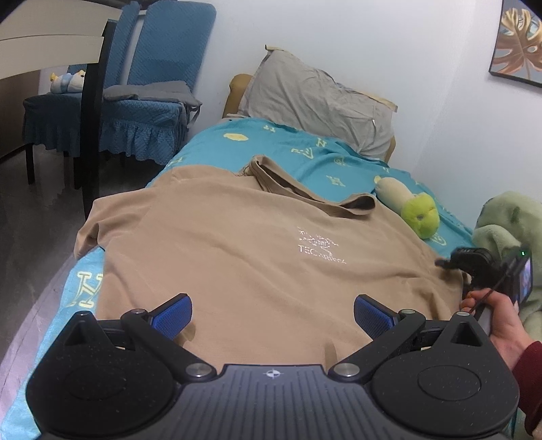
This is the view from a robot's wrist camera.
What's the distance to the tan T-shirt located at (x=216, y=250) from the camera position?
25.3 centimeters.
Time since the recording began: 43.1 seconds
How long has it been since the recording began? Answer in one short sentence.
It has been 43.1 seconds since the recording began.
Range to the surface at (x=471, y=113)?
86.1 centimeters.
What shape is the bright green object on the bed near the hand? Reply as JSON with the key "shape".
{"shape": "round"}
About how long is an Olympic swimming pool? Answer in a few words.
About 50 metres
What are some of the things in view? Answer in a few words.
Shirt, bed, chair, pillow, gripper, a person's hand
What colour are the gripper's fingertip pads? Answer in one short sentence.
The fingertip pads are blue.
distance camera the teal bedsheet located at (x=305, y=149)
71.6 centimeters.
